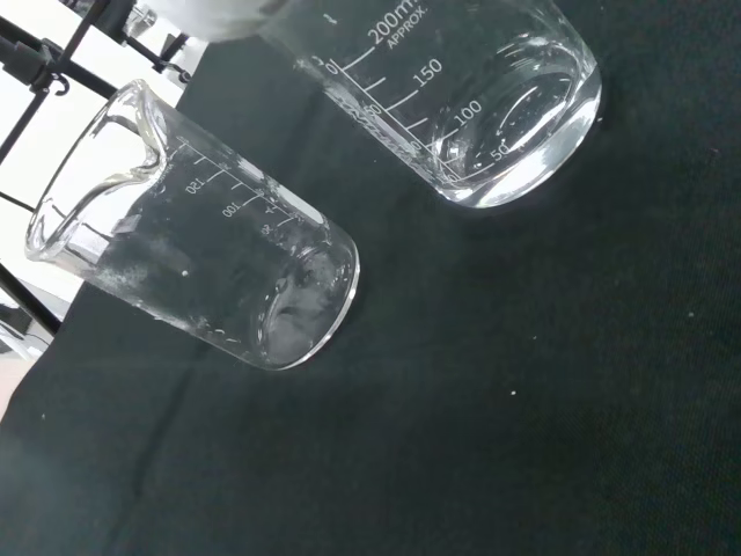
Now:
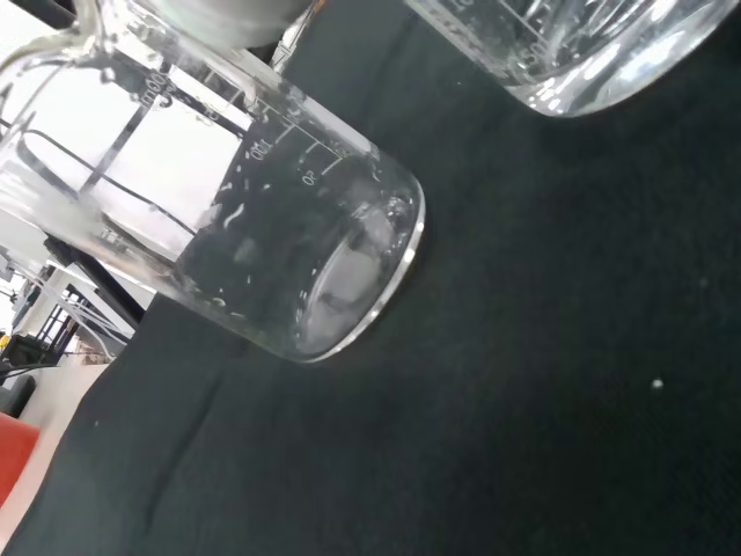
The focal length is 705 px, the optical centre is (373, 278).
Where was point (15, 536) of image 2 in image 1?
out of view
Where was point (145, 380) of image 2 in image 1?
[91, 377]
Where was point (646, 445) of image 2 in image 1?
[511, 426]
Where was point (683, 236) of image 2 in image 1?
[530, 308]
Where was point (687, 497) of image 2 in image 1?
[531, 452]
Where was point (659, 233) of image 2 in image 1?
[517, 304]
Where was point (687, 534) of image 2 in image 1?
[531, 470]
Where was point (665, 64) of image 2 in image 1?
[519, 191]
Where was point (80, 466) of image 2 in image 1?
[31, 453]
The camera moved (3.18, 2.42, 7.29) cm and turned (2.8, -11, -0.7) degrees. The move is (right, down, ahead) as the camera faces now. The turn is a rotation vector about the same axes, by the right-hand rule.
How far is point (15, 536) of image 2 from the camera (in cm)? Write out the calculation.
Match in image 1: out of view, so can't triangulate
Depth ≈ 39.3 cm
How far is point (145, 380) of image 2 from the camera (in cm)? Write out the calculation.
Match in image 1: (91, 377)
Lens distortion: small
Without the rotation = (91, 377) rotated by (-2.8, 11, 0.7) degrees = (236, 404)
Disparity in x = 236 - 145 = 91 px
Pixels from centre = 236 - 373 = -137 px
Depth = (focal length · move right - pixels from centre · move ahead) / disparity = (705 · 3.18 - (-137) · 7.29) / 91 = (2241.9 - (-998.73)) / 91 = 3240.63 / 91 = 35.6 cm
